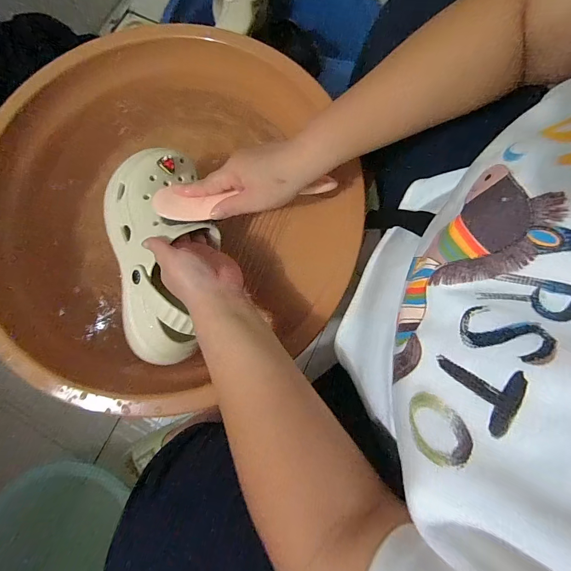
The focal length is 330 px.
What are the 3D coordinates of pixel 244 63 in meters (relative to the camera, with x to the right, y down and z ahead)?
(-0.059, -0.311, 0.437)

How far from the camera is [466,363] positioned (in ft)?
0.59

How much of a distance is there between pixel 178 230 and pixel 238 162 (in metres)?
0.10

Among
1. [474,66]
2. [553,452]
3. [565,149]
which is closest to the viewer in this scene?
[553,452]

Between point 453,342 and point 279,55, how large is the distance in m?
0.42

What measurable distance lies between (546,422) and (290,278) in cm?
27.9

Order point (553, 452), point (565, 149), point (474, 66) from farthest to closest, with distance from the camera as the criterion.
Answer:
point (474, 66) > point (565, 149) > point (553, 452)

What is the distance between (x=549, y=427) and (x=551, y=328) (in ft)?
0.15

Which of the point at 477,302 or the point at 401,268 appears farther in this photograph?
the point at 401,268

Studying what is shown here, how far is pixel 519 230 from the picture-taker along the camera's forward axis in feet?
0.61

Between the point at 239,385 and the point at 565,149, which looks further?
the point at 239,385

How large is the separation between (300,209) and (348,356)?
0.621ft

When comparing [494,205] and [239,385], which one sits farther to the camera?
[239,385]

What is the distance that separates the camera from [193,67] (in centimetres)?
45.5

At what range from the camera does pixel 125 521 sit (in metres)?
0.35

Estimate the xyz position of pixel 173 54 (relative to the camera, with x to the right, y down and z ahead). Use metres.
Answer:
(-0.161, -0.332, 0.440)

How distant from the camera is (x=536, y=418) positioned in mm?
155

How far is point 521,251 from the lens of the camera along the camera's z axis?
18.8cm

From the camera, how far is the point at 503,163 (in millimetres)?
202

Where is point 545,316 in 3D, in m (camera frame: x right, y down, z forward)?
(0.128, 0.014, 0.178)

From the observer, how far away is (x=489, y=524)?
15.9 cm

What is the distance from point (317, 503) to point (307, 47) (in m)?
0.88

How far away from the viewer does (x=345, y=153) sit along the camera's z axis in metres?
0.30
